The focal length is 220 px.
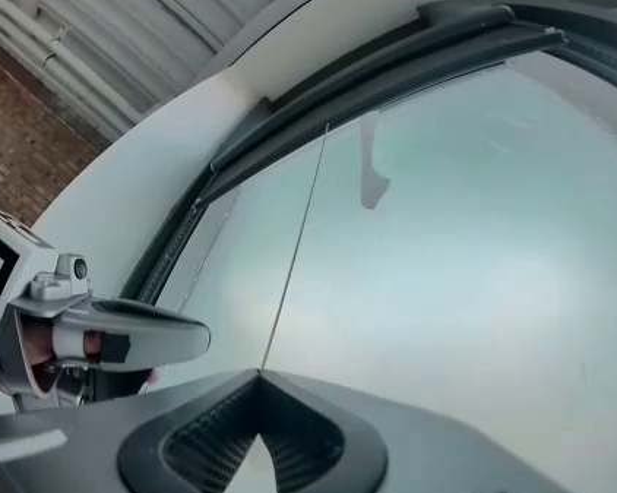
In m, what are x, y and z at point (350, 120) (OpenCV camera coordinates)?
(0.100, -0.279, 0.464)

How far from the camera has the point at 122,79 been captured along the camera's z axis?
109.3cm

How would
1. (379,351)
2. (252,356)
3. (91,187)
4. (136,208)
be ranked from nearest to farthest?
(379,351) < (252,356) < (91,187) < (136,208)

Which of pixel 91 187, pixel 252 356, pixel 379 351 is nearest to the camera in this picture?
pixel 379 351

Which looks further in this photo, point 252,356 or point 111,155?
point 111,155

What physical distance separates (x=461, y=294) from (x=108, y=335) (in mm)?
245

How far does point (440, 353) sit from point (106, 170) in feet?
2.143

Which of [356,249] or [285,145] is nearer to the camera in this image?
[356,249]

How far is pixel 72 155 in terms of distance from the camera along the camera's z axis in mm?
923

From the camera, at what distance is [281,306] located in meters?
0.252

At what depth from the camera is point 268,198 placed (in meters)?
0.450

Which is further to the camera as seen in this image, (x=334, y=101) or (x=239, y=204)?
(x=239, y=204)

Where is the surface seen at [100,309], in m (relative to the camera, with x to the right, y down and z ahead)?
(-0.143, 0.043, 0.106)

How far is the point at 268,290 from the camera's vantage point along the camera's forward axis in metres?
0.280

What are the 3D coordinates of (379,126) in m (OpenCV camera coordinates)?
(0.136, -0.220, 0.385)

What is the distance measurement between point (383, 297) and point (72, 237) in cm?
54.1

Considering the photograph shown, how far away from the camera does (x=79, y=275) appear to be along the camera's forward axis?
107mm

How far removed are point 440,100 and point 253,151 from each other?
1.414 feet

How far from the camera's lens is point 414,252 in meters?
0.208

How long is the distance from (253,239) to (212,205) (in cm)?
22.9

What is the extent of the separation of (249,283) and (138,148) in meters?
0.492

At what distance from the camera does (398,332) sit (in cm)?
17.0

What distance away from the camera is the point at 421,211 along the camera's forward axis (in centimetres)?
23.1
